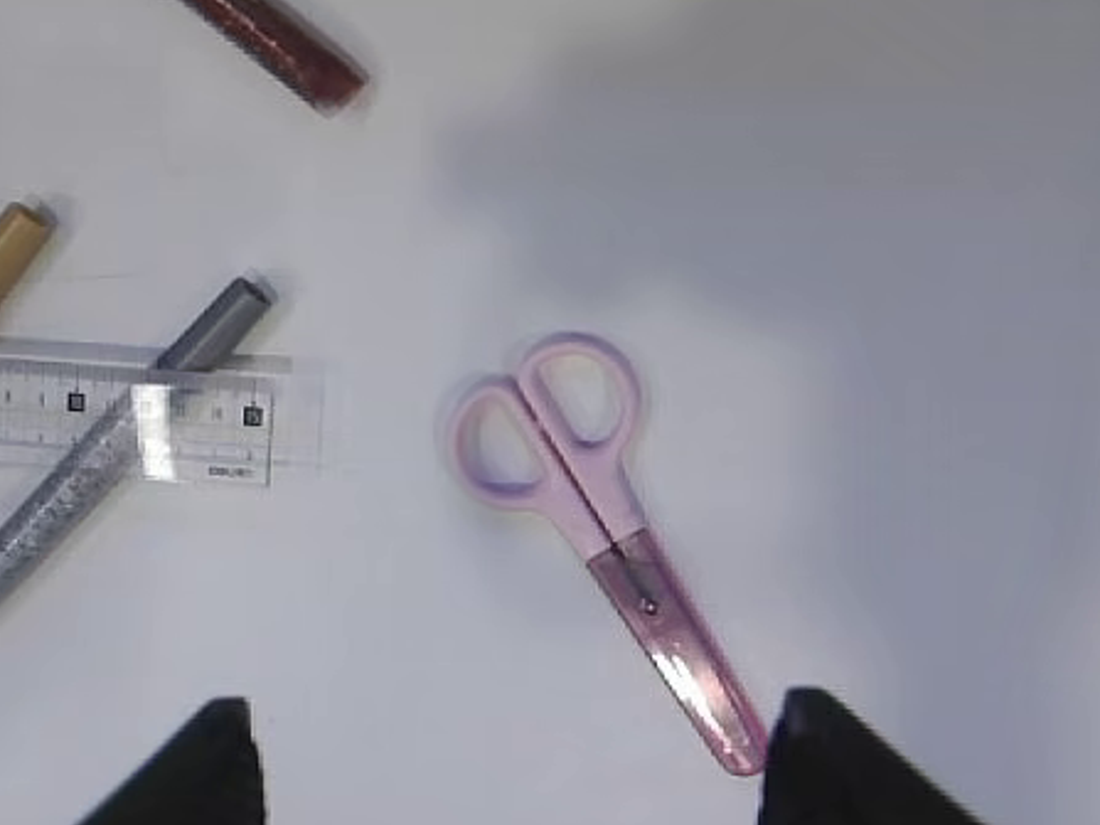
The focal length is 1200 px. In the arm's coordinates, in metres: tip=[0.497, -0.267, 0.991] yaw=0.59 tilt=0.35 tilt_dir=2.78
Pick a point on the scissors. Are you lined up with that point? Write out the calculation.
Scissors: at (579, 488)
Going straight down, the gripper lands at: (646, 461)
Offset right in the picture ≈ -0.017 m
Offset up in the picture ≈ -0.008 m
Picture right, in the arm's axes = (cos(yaw), sin(yaw)) = (cos(0.59), sin(0.59)) = (0.831, 0.556)
Picture up, in the arm's axes = (-sin(yaw), cos(yaw)) = (-0.556, 0.831)
Move = offset right · picture right + offset up · picture up = -0.017 · (0.831, 0.556) + (-0.008) · (-0.556, 0.831) = (-0.010, -0.016) m
Goal = tip + move = (0.497, -0.267) + (-0.010, -0.016) = (0.487, -0.283) m
Length of the move = √((-0.010)² + (-0.016)²) = 0.019 m
Lined up (within 0.02 m)? 0.019 < 0.02, so yes
